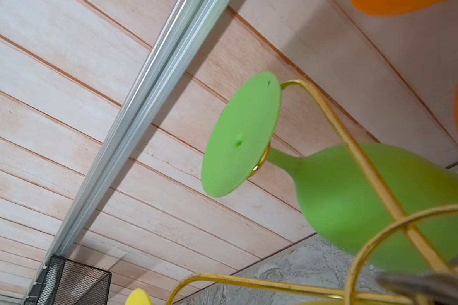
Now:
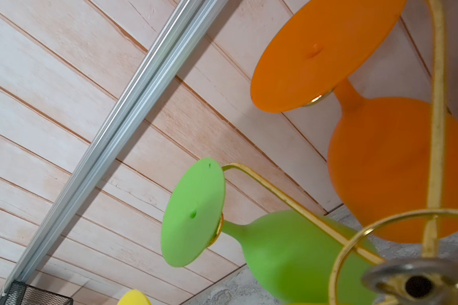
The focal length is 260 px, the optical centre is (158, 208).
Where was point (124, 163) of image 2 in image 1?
[161, 128]
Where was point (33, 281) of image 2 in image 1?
[72, 254]
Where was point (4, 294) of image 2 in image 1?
[45, 266]
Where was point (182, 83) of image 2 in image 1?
[236, 16]
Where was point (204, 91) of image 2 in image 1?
[266, 25]
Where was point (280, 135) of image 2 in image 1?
[367, 80]
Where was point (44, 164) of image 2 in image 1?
[73, 134]
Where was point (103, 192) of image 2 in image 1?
[138, 163]
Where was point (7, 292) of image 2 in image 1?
[48, 264]
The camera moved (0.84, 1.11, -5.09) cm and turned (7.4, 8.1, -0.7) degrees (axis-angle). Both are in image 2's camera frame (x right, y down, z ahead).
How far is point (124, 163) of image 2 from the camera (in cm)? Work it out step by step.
Match in image 1: (161, 128)
Lens distortion: small, but non-square pixels can throw off triangulation
Depth ≈ 39.7 cm
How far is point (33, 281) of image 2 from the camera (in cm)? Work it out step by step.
Match in image 1: (72, 254)
Lens distortion: small, but non-square pixels can throw off triangulation
Depth ≈ 61.8 cm
